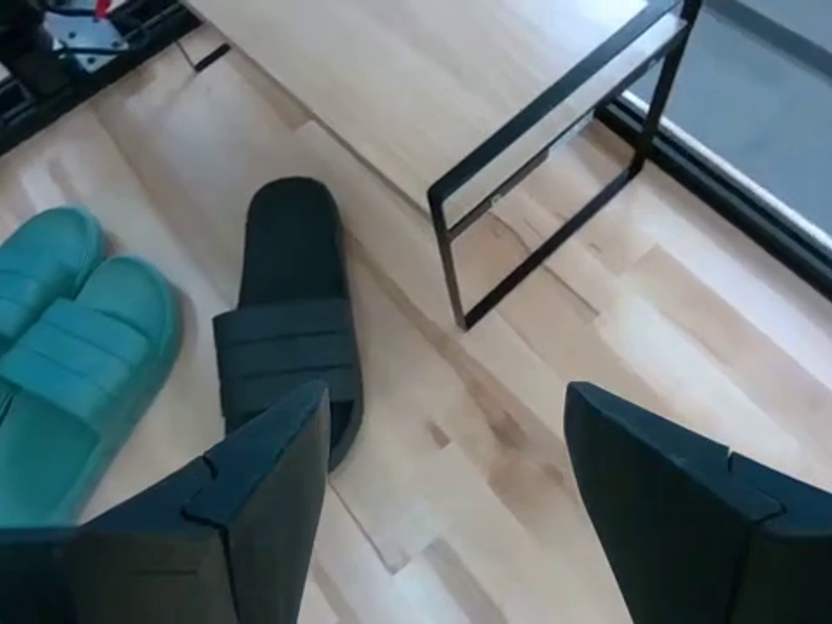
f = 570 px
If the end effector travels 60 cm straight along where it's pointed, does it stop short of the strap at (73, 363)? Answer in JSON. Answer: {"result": false}
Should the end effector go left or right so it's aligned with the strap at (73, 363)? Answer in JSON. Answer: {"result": "left"}
